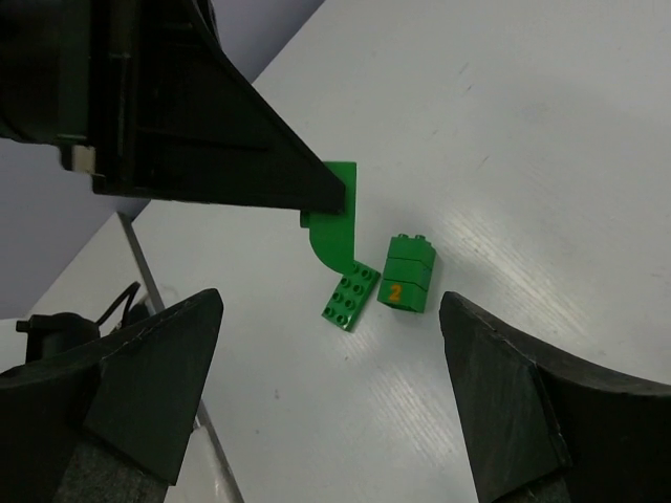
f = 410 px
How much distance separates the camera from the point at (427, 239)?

Around 37.6 cm.

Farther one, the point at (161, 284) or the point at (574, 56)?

The point at (161, 284).

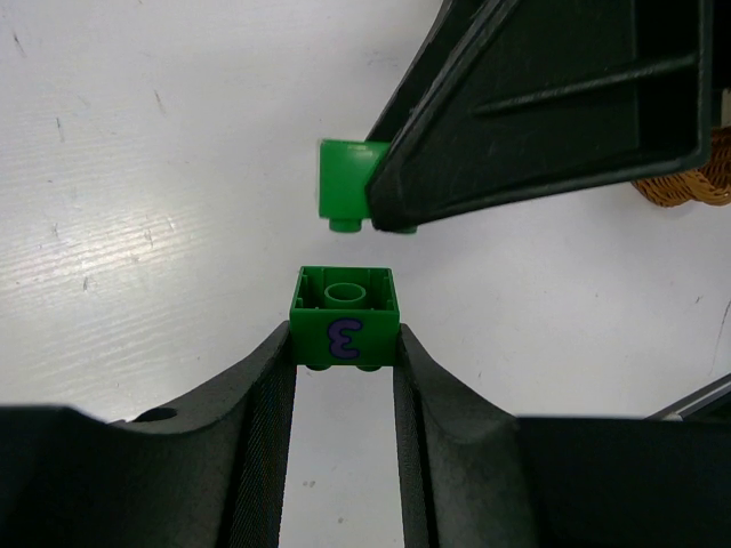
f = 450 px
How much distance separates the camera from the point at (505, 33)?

Around 9.4 cm.

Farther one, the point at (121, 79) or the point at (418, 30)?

The point at (418, 30).

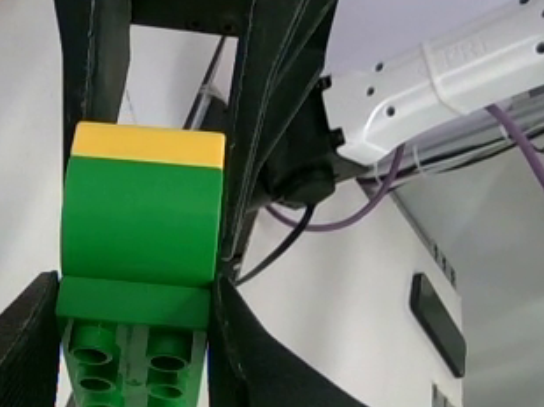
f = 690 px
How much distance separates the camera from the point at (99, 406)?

Around 15.4 cm.

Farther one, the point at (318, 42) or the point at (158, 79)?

The point at (158, 79).

